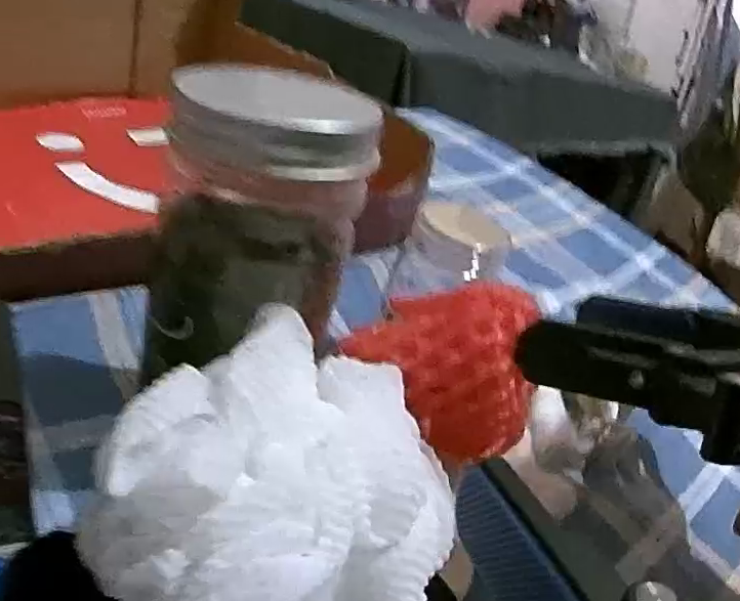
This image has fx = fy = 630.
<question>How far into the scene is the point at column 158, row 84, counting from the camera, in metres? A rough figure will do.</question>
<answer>0.48 m</answer>
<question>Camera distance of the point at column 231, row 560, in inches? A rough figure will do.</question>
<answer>4 in</answer>
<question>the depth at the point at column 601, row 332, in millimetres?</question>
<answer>169 mm</answer>
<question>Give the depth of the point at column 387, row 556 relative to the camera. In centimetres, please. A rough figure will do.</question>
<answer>13 cm</answer>
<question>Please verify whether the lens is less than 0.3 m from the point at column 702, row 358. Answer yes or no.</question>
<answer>yes</answer>
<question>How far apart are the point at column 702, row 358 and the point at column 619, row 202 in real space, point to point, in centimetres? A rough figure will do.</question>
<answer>181 cm</answer>
